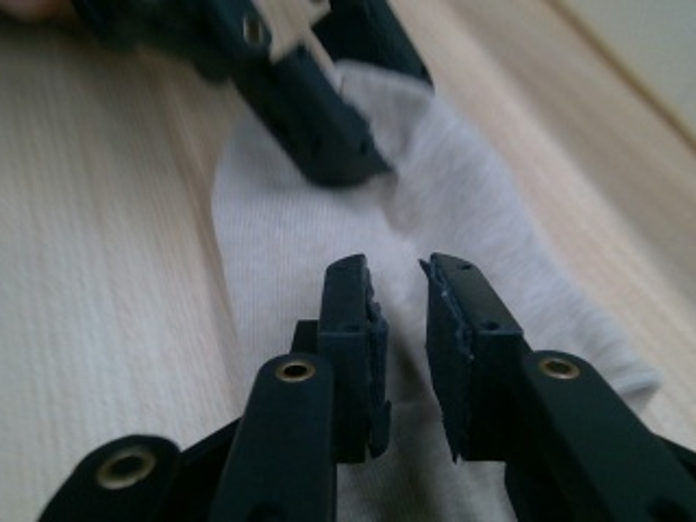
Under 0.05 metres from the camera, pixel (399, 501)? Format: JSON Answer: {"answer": false}
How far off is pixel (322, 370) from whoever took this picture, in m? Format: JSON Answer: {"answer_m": 0.06}
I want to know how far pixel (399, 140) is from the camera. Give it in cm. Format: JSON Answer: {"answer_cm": 13}
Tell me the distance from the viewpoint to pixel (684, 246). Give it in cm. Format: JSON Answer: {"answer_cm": 14}
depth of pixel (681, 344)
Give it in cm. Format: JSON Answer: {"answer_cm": 12}
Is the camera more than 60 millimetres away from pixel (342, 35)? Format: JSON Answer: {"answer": true}
